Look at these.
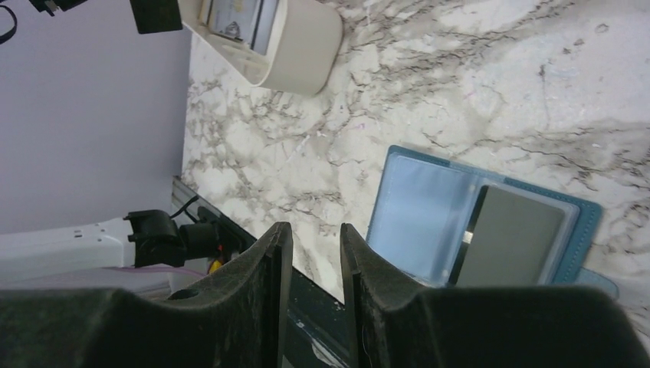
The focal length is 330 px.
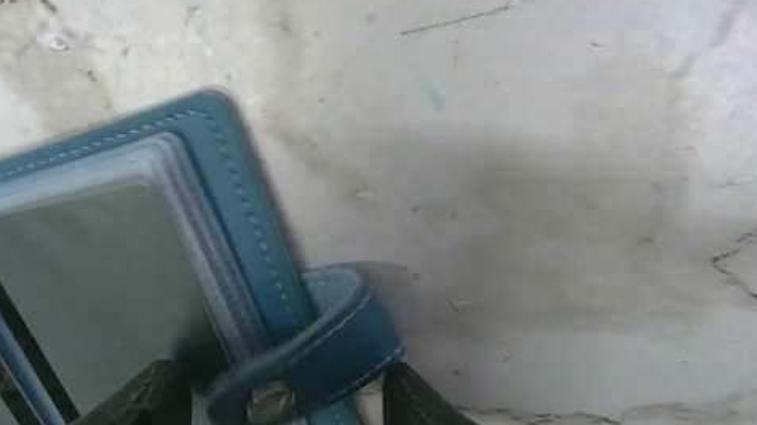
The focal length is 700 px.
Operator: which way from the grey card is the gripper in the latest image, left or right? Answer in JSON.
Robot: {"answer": "right"}
